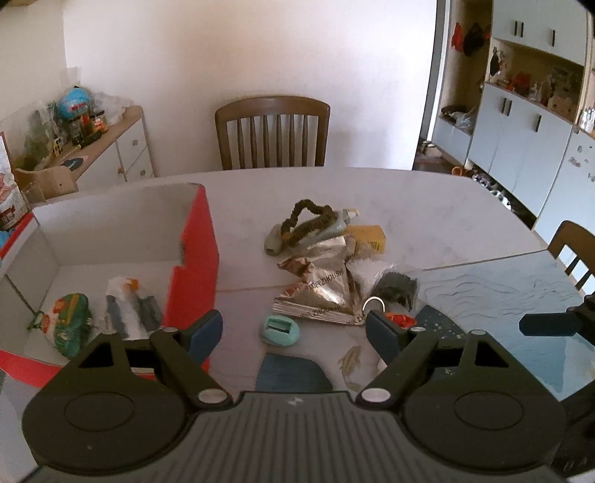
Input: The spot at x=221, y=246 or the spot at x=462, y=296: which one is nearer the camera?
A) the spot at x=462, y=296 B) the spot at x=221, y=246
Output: A
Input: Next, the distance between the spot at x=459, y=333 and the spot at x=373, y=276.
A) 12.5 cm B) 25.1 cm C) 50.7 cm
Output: A
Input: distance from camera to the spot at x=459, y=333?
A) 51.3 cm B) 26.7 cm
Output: B
